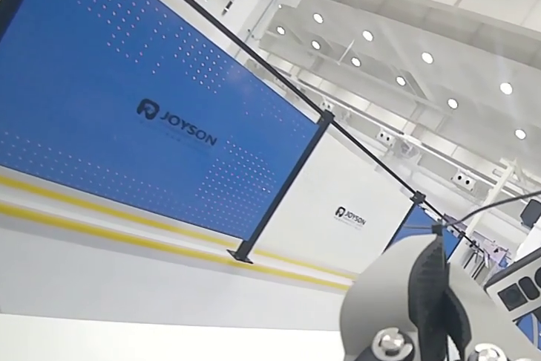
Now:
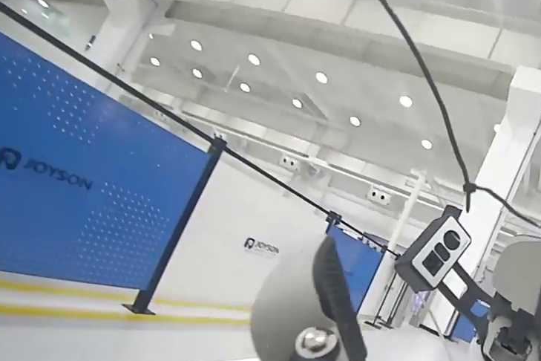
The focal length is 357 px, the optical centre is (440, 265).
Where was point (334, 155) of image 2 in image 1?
[428, 135]
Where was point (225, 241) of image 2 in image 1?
[319, 207]
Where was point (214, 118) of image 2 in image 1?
[325, 88]
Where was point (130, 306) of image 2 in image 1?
[233, 253]
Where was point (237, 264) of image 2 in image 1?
[327, 229]
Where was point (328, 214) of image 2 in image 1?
[414, 193]
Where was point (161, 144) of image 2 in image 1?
[276, 111]
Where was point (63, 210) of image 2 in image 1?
[189, 161]
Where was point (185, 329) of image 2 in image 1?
[273, 281]
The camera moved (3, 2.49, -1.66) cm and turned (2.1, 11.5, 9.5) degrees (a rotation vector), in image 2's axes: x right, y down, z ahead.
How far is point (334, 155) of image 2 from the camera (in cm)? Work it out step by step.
Same point in image 1: (428, 135)
Lens distortion: small
Without the rotation = (428, 135) rotated by (-2.1, -11.5, -9.5) degrees = (335, 155)
Shift in x = 335 − 334 = 1 px, too small to triangulate
Depth ≈ 596.0 cm
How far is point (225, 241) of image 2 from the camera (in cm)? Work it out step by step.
Same point in image 1: (319, 207)
Lens distortion: too large to triangulate
Depth ≈ 253.9 cm
